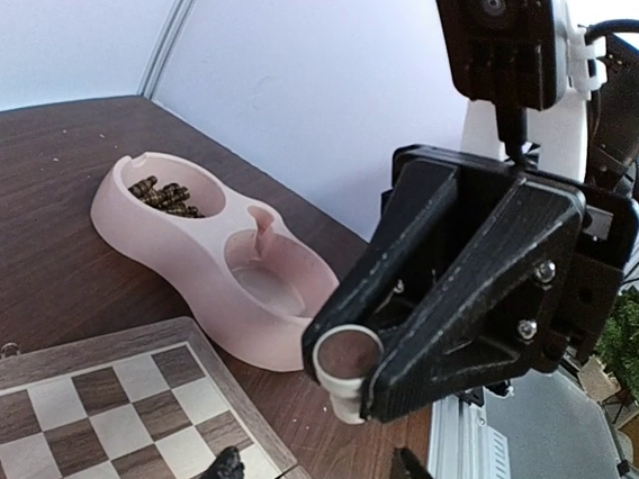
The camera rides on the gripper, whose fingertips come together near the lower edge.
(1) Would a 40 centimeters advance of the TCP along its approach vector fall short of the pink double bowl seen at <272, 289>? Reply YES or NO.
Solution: NO
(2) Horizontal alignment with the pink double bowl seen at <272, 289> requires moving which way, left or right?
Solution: The pink double bowl seen at <272, 289>? left.
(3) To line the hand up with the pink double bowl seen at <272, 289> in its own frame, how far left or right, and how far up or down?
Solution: Move 4.7 centimeters left and 9.7 centimeters down.
